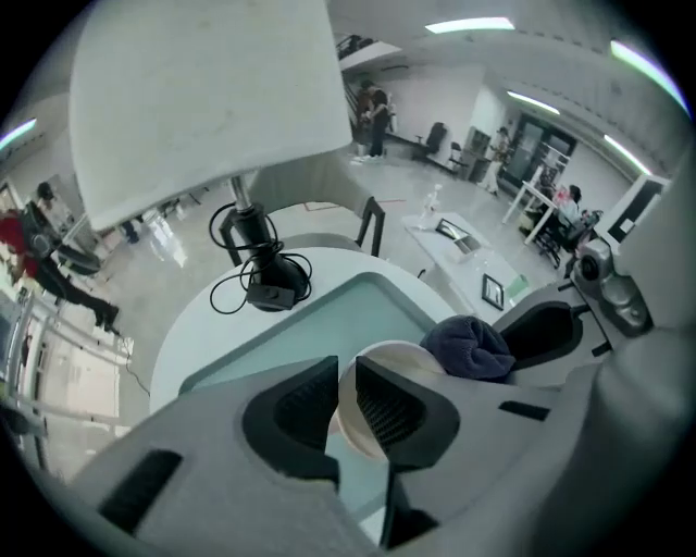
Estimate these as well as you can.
distance the cloth at (467,346) and the pale green tray at (325,317)
(in cm) Tell me briefly. 17.6 centimeters or so.
Estimate depth: the pale green tray at (325,317). (in cm) Tell me briefly. It's 22.4 centimeters away.
How do the cloth at (467,346) and pixel (470,268) compare, which is closer to the camera? Tell me briefly. Should be the cloth at (467,346).
